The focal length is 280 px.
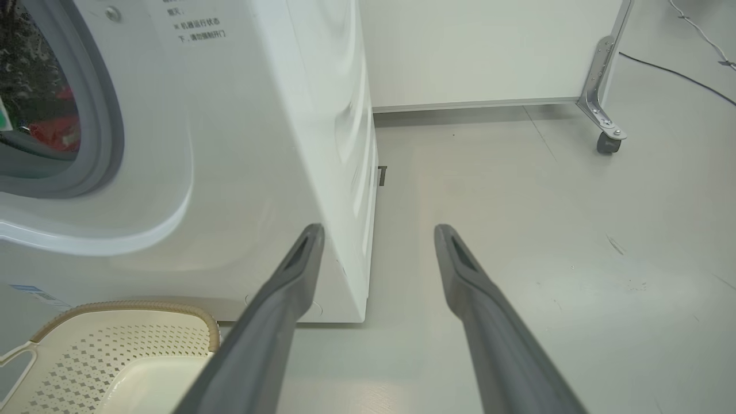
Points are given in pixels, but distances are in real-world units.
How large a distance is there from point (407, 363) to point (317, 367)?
0.452 ft

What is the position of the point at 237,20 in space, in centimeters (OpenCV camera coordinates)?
(-7.2, -11.3, 15.4)

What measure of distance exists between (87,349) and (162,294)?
0.151 metres

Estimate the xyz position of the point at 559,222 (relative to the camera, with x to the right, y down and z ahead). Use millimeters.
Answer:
(390, -5, 569)

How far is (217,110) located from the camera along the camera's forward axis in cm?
19.2

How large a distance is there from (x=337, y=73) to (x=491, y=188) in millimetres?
465

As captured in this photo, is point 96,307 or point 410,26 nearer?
point 96,307

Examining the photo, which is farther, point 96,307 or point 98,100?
point 96,307

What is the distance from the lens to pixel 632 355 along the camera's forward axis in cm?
38.7

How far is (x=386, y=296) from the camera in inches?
19.72

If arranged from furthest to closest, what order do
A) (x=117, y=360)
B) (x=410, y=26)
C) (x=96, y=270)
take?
(x=410, y=26), (x=117, y=360), (x=96, y=270)

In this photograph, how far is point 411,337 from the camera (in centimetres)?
44.7

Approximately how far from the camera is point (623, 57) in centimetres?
106.3

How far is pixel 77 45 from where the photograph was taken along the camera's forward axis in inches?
6.99

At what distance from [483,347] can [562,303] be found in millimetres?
493

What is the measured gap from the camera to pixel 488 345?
0.069 metres

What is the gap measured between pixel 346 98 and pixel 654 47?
151.4 cm

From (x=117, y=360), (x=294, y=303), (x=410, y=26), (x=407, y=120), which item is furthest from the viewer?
(x=407, y=120)

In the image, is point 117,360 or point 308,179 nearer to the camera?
point 308,179

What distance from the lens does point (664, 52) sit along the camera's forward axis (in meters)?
1.053

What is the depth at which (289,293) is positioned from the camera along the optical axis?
0.080 m

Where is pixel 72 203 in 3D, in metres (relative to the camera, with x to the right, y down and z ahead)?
(-0.322, -0.024, 0.296)
